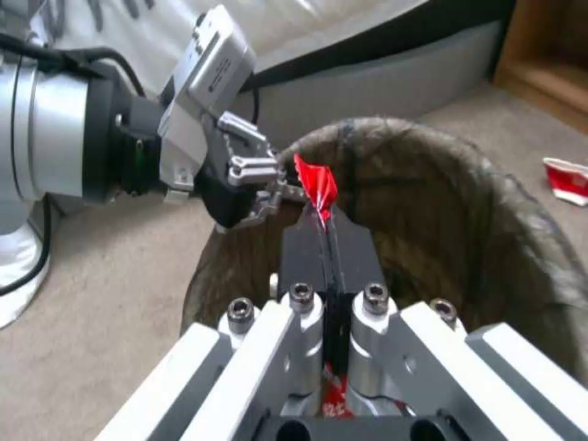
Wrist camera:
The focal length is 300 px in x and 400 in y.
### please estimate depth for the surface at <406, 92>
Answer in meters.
0.989

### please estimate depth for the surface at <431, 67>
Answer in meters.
0.976

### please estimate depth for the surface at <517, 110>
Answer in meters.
1.024

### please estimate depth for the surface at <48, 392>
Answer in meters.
0.553

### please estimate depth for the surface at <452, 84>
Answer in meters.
1.051

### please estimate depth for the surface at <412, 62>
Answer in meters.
0.939

